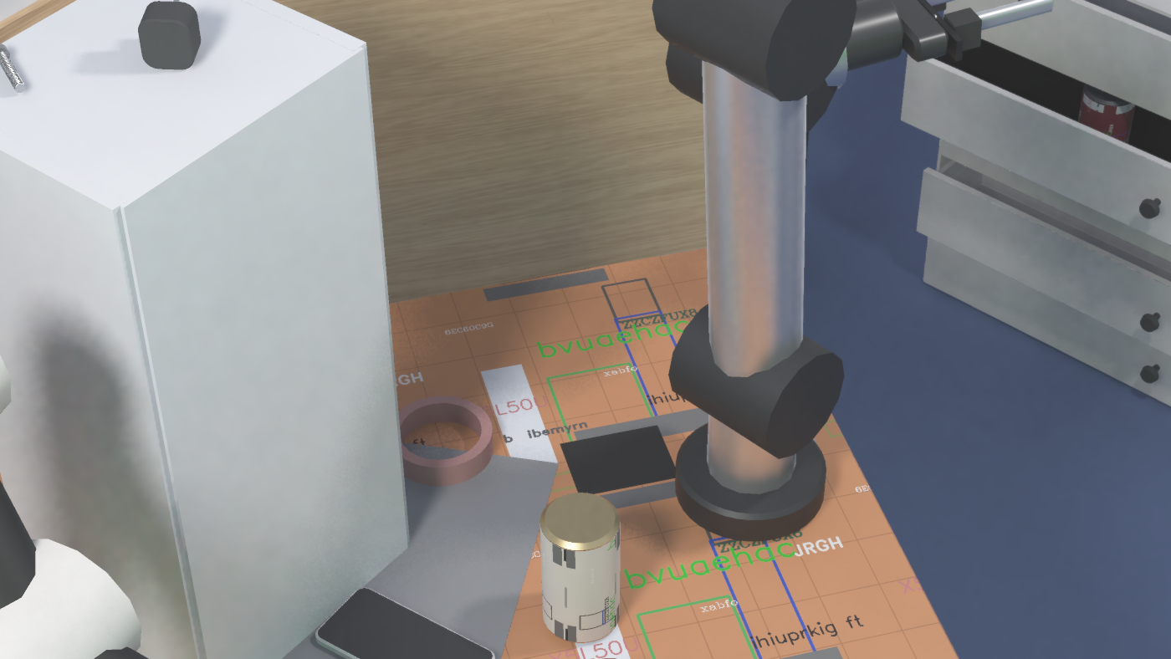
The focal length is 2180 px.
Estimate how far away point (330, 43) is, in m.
1.595
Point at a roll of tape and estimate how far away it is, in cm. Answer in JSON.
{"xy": [449, 467], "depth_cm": 197.8}
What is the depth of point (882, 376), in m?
3.338
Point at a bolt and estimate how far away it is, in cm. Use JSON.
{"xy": [10, 69], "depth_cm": 155.5}
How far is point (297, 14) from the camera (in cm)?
162.4
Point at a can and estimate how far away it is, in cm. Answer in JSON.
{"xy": [580, 567], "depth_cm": 178.4}
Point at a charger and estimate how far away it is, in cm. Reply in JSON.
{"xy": [169, 35], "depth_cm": 155.0}
